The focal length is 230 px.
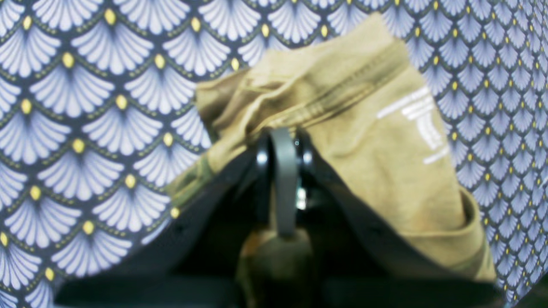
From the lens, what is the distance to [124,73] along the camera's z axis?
0.112 meters

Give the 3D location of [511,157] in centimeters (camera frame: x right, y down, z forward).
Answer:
(20.7, 0.1, 20.3)

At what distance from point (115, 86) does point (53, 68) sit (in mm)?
25

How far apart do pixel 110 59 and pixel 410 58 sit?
0.598 ft

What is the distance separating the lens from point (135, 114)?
114 mm

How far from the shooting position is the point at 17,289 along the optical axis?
102 mm

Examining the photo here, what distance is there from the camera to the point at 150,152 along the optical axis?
11.6 centimetres

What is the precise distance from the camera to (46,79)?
0.338ft

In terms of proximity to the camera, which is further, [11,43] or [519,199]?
[519,199]

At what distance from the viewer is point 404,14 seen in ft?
0.526

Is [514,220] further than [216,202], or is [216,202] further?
[514,220]

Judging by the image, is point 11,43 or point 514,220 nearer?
point 11,43

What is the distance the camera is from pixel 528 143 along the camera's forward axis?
0.209m

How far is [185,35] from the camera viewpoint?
0.120 metres

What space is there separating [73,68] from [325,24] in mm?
135

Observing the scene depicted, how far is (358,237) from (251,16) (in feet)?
0.413

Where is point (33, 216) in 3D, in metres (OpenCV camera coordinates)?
(-0.111, 0.027, 0.103)

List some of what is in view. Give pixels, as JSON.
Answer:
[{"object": "tan cloth", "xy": [342, 140]}]
